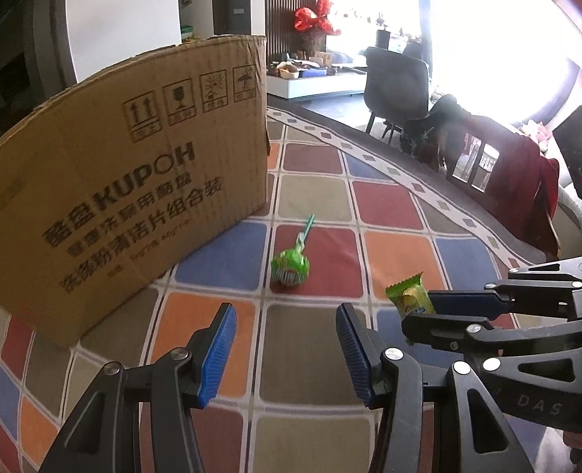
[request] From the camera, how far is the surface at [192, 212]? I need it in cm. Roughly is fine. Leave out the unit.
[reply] 16
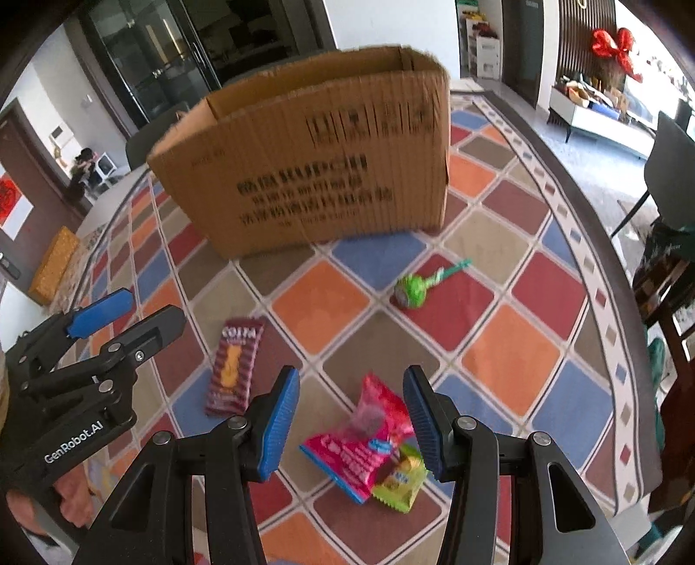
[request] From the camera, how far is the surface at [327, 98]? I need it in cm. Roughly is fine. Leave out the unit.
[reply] 13
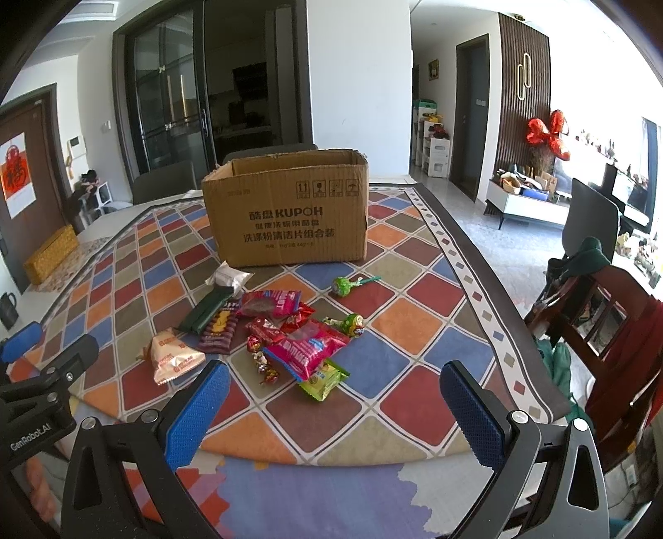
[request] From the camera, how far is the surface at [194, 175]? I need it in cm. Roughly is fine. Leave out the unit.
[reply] 90
